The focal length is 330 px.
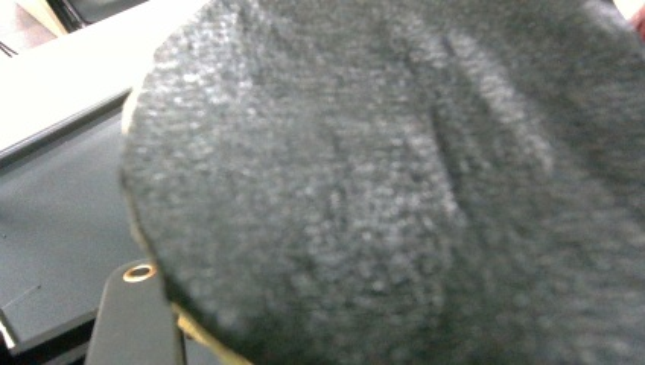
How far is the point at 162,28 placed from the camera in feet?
0.989

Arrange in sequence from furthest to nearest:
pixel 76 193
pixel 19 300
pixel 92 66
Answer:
1. pixel 92 66
2. pixel 76 193
3. pixel 19 300

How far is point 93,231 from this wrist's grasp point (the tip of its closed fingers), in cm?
15.1

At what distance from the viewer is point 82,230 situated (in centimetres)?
17.9

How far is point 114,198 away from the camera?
191 mm

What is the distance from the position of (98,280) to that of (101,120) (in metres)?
0.117

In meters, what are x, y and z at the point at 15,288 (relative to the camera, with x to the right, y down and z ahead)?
(-0.151, 0.052, 0.162)

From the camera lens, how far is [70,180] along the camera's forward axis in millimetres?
197

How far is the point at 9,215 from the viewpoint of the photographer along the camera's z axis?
0.600 ft

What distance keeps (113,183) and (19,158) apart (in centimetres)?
6.6

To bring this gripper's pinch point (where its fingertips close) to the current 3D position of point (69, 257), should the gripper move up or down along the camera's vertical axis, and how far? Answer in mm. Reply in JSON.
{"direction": "down", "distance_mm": 32}

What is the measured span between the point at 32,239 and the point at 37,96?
0.132m

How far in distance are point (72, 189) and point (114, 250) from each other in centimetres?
5.3

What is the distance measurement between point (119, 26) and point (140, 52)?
0.048 meters

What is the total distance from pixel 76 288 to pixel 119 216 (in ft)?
0.133

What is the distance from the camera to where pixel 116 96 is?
23.6 centimetres

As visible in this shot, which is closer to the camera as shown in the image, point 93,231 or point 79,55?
point 93,231

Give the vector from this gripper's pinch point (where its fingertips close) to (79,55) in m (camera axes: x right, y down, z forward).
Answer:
(-0.214, -0.115, 0.162)

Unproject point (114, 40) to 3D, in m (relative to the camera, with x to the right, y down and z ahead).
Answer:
(-0.184, -0.126, 0.289)

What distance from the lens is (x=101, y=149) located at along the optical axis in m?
0.210

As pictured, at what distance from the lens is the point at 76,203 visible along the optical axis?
18.8 centimetres

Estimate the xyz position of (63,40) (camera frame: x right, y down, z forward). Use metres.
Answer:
(-0.226, -0.124, 0.285)

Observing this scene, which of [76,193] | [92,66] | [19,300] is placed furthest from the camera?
[92,66]

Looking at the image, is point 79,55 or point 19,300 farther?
point 79,55

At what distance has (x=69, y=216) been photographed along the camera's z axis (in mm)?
184

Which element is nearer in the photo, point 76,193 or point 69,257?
point 69,257
